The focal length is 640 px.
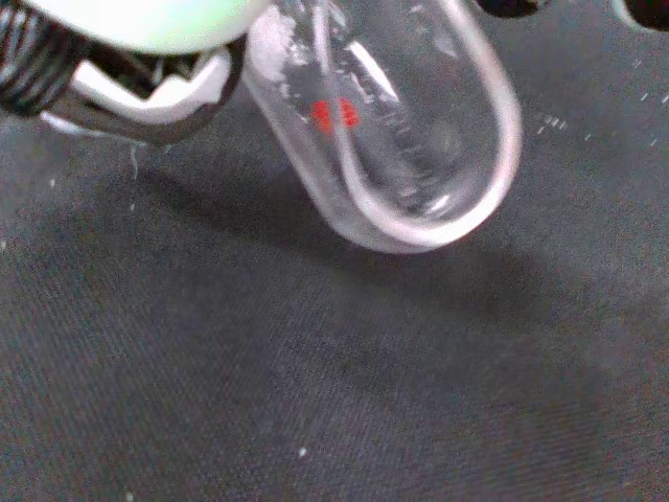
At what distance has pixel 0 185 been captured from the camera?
0.14 metres

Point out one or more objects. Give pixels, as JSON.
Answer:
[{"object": "weighing funnel", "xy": [402, 136]}]
